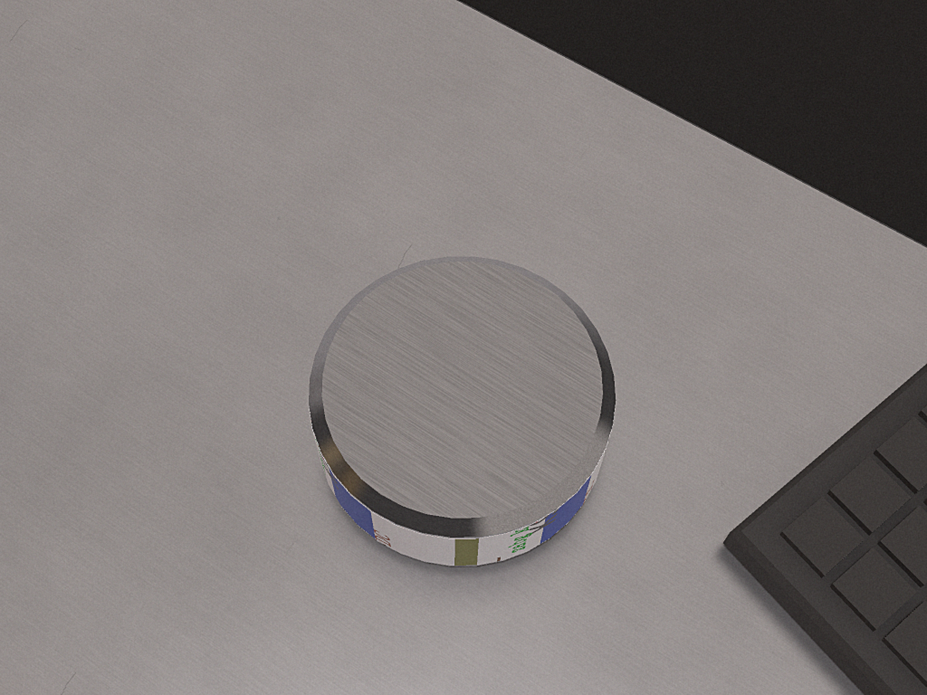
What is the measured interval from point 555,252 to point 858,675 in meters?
0.156

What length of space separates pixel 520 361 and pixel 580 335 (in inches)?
0.74

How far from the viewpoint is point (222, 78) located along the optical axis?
17.36 inches

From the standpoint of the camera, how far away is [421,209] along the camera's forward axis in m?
0.419

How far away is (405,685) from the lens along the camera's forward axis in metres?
0.353

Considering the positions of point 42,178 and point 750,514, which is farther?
point 42,178

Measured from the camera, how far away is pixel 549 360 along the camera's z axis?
14.07 inches

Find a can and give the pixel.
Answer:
[462,409]

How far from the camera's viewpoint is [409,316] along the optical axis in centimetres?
36.3

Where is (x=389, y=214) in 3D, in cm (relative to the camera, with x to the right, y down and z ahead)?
(-2.4, -4.3, 41.8)

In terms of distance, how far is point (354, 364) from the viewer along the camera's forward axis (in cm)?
35.6

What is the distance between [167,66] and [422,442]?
18.0cm

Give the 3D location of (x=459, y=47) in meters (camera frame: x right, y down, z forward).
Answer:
(-0.001, -0.104, 0.448)

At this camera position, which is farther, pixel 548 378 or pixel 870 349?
pixel 870 349

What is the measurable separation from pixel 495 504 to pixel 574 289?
0.309ft

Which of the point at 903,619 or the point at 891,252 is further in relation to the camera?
the point at 891,252

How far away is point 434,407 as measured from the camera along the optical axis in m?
0.351

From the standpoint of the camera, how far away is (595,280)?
0.408 m
